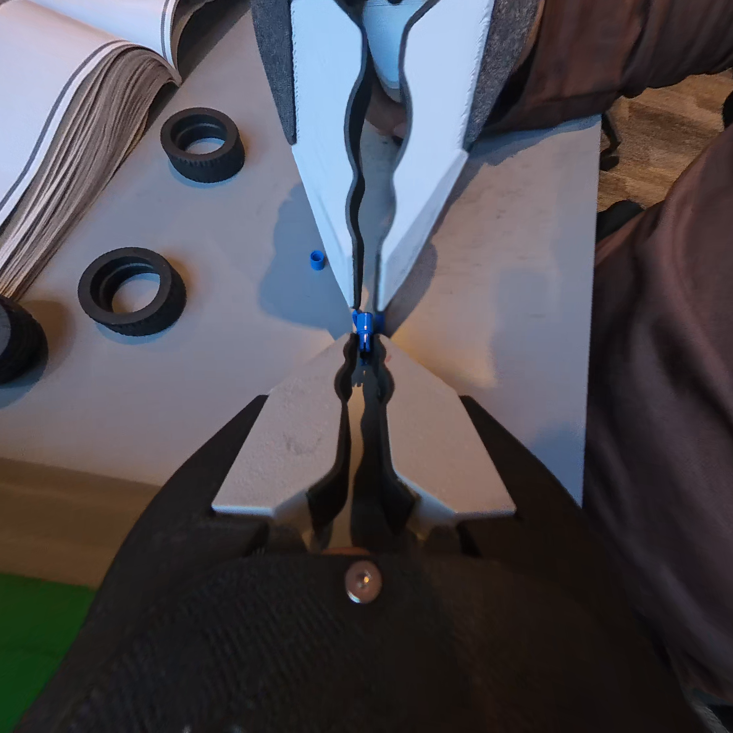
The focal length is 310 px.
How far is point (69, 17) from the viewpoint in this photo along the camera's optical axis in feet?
0.556

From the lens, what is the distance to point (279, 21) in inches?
4.07

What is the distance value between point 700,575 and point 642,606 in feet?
0.189

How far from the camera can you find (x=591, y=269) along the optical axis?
0.187 m

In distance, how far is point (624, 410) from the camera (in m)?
0.176

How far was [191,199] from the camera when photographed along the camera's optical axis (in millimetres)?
178

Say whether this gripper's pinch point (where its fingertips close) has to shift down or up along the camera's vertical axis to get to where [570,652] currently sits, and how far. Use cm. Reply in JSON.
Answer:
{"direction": "down", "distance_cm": 5.5}

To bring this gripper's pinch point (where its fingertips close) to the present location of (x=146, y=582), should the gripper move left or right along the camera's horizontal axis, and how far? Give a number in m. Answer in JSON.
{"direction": "left", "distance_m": 0.038}

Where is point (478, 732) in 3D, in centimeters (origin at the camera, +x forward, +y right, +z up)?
(3.7, 1.3, -4.4)

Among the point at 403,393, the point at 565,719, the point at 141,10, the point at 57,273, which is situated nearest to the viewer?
the point at 565,719

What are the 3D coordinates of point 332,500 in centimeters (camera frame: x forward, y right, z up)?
(7.2, -0.8, -3.1)

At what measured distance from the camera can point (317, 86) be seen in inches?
4.20

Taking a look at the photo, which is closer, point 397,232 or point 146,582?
point 146,582

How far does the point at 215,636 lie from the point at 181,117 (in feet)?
0.789

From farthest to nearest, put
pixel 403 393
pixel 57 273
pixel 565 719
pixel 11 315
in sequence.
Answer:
1. pixel 57 273
2. pixel 11 315
3. pixel 403 393
4. pixel 565 719

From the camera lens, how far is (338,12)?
3.92 inches

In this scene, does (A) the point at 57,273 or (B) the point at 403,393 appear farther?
(A) the point at 57,273

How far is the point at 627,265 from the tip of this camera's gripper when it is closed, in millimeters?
179

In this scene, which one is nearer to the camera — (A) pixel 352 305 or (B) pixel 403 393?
(B) pixel 403 393

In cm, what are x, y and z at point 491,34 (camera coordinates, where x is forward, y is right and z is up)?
(9.4, 3.8, 10.2)

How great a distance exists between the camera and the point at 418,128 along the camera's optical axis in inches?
4.12

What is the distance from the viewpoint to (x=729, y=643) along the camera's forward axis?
160 mm

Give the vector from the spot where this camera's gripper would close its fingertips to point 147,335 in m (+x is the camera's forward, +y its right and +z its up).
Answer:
(0.001, -0.109, 0.000)

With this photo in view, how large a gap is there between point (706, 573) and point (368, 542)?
0.552 ft

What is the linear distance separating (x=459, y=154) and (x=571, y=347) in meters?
0.122

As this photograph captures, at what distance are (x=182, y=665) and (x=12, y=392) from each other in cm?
17.1

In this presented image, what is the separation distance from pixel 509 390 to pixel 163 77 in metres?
0.276
